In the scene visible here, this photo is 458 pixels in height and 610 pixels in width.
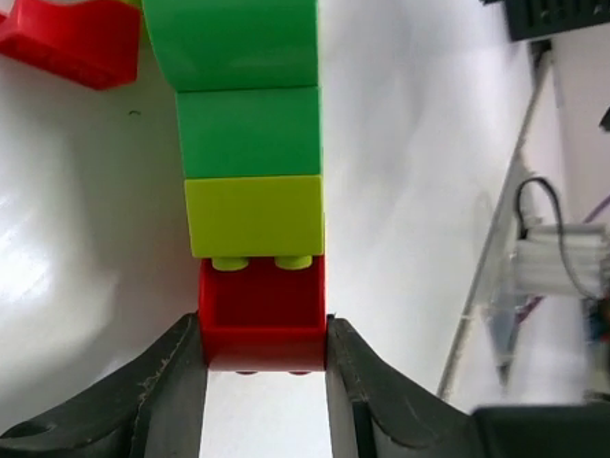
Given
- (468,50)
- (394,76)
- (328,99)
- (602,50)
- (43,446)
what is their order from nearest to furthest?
(43,446) → (328,99) → (394,76) → (468,50) → (602,50)

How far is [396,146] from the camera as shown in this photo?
12.30 inches

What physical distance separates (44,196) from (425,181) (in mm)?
259

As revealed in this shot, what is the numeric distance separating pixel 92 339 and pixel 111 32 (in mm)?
80

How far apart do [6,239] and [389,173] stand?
0.714 feet

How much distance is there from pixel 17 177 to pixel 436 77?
0.300 metres

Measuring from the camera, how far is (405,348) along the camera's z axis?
0.318m

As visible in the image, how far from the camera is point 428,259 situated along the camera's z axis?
1.154 ft

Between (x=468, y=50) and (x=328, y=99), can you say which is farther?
(x=468, y=50)

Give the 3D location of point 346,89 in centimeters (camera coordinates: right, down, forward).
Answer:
(2.0, -6.7, 26.4)

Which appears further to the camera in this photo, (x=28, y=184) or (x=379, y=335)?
(x=379, y=335)

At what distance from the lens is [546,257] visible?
46.4 centimetres

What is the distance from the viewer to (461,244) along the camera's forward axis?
40.7cm

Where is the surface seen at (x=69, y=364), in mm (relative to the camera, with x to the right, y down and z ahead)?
(-62, 35, 137)

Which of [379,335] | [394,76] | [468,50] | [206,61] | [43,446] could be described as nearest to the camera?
[43,446]

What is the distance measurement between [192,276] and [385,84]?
0.177m

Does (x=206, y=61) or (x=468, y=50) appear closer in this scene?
(x=206, y=61)

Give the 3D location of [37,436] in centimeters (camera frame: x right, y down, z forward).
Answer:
(-3.5, 2.7, 6.7)

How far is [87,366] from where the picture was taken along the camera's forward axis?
0.141 m

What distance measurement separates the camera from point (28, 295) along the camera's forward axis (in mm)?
129

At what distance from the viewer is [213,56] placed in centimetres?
11.5

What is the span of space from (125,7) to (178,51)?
3.8cm

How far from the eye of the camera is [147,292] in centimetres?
15.9
